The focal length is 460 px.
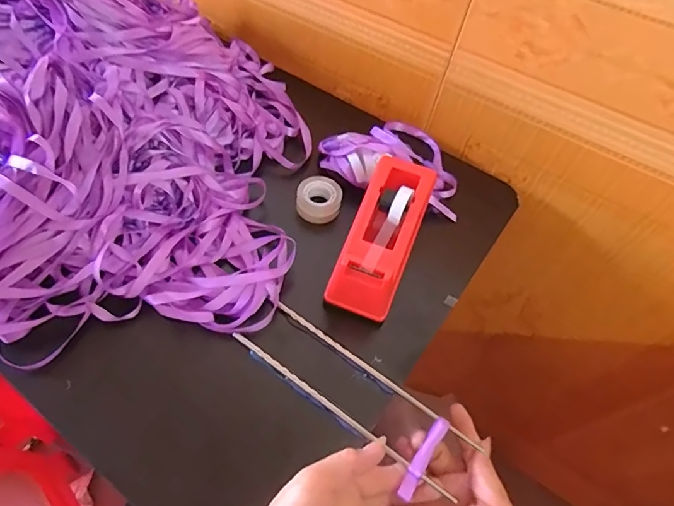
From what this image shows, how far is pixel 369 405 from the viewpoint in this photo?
15.50 inches

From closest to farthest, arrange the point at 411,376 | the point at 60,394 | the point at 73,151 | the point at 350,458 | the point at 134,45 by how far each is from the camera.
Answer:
the point at 350,458 < the point at 60,394 < the point at 73,151 < the point at 134,45 < the point at 411,376

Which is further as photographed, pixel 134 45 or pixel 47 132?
pixel 134 45

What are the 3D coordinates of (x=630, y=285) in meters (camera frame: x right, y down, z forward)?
(0.356, 0.042, 0.607)

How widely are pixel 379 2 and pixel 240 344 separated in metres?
0.404

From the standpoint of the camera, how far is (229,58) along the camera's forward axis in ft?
1.853

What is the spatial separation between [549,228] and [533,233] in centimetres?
1.9

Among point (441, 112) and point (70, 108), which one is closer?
point (70, 108)

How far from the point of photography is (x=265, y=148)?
540 millimetres

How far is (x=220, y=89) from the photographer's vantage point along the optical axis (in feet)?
1.702

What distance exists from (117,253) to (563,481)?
107.1 centimetres

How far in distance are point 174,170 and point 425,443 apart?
339 mm

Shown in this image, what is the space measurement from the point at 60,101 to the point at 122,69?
0.300 feet

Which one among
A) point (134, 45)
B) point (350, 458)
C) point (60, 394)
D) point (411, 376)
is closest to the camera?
point (350, 458)

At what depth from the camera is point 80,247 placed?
408 millimetres

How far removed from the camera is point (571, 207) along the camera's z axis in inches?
22.70

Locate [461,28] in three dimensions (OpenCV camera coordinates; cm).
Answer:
(12.7, -23.3, 51.1)

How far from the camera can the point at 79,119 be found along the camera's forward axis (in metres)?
0.405

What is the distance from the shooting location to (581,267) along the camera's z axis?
622 millimetres

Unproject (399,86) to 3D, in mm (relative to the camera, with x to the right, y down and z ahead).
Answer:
(74, -205, 593)

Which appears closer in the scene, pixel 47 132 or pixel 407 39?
pixel 47 132

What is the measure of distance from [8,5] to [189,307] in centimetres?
41.6

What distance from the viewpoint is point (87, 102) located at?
0.417 meters
